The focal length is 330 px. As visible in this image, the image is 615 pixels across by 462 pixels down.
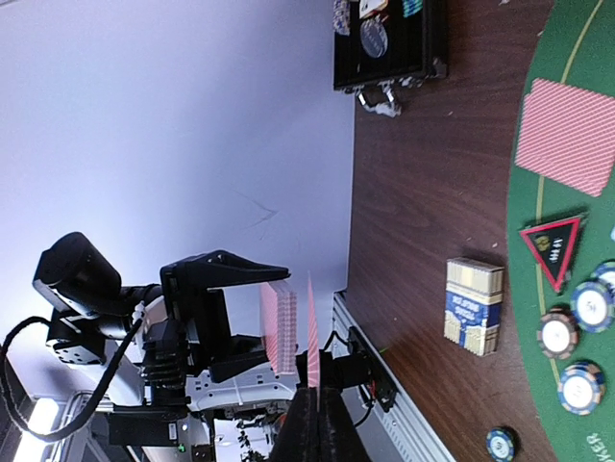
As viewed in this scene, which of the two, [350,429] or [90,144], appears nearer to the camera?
[350,429]

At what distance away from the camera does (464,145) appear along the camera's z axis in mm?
313

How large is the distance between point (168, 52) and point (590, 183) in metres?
0.639

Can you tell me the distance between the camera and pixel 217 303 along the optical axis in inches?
11.03

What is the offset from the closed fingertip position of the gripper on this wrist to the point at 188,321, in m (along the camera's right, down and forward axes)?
(-0.102, 0.021, 0.153)

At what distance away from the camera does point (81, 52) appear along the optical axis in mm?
448

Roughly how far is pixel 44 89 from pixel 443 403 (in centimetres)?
86.4

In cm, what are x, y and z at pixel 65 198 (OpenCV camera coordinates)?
(-50.9, -6.2, 53.9)

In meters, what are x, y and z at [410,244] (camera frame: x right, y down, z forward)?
(0.136, 0.022, 0.437)

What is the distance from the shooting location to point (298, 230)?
690 millimetres

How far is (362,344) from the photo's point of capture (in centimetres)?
60.7

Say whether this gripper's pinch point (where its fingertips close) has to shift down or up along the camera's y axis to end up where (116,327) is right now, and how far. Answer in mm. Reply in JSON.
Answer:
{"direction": "down", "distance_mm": 39}

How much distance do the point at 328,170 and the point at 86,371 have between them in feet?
1.793

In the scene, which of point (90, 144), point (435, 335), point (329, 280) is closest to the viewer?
point (435, 335)

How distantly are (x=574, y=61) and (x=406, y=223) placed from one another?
0.310 meters

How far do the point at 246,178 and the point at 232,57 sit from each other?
0.237 meters

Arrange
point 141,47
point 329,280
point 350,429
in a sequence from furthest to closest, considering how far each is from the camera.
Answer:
point 329,280 → point 141,47 → point 350,429

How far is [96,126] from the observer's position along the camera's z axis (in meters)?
0.509

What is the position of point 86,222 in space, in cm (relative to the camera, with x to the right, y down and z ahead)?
(-47.1, -1.2, 56.7)

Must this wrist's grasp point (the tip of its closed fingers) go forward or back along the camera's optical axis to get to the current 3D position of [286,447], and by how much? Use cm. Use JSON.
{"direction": "back", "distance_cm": 3.0}

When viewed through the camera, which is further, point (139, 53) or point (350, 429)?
point (139, 53)

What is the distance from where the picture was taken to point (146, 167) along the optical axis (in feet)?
1.860

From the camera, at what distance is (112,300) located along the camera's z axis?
0.815 ft

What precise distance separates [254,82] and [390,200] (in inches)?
13.08

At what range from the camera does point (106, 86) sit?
488 millimetres

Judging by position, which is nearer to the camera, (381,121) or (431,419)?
(431,419)

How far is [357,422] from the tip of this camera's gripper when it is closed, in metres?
0.690
